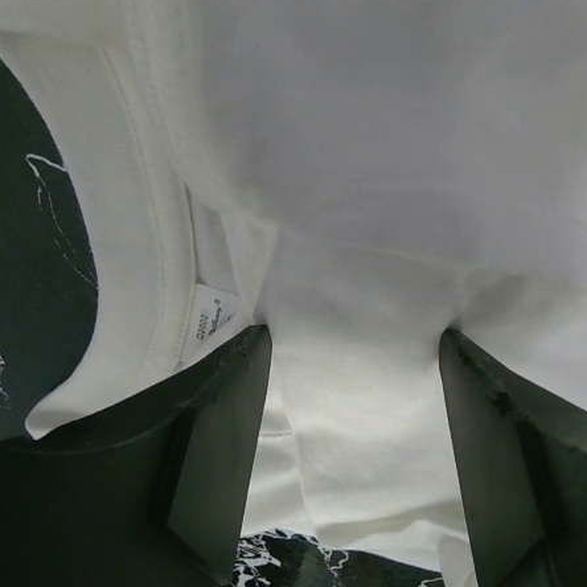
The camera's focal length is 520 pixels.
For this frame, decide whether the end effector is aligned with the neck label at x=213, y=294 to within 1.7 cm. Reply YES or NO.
NO
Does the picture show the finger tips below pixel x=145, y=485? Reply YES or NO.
NO
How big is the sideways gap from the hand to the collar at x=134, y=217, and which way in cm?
6.1 left
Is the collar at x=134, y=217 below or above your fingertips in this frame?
above
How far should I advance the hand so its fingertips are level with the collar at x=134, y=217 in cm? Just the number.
2.1
